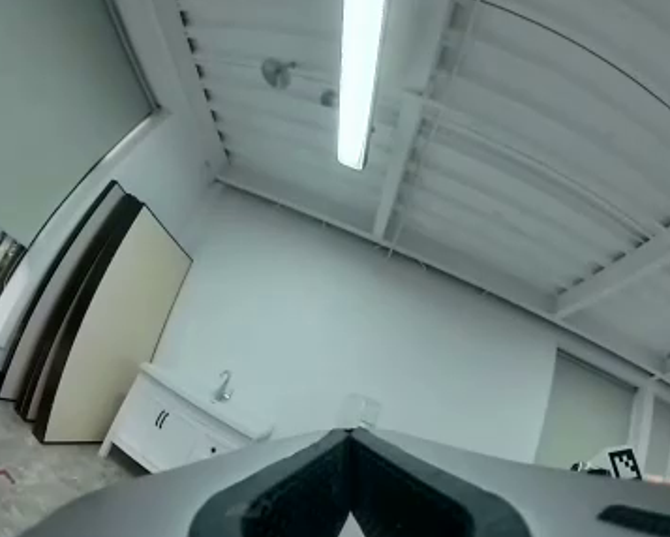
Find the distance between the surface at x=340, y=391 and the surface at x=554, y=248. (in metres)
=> It's about 2.219 metres.
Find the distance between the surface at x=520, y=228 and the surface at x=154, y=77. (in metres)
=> It's about 3.342 metres.
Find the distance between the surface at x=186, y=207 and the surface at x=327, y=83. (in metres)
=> It's about 2.026 metres.
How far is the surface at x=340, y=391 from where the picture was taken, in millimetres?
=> 2278 millimetres.
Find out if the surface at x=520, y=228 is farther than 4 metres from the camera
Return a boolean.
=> false
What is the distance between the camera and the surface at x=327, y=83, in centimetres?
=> The depth is 183.7 centimetres.
